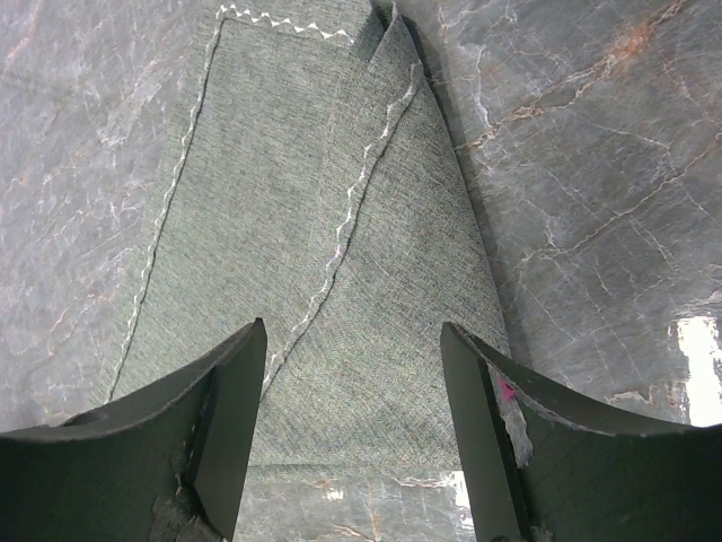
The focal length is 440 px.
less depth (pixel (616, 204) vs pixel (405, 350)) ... Pixel (616, 204)
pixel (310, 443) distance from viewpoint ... 25.6 cm
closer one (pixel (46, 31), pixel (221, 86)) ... Pixel (221, 86)
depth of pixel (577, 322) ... 18.5 cm
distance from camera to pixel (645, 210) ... 17.2 cm
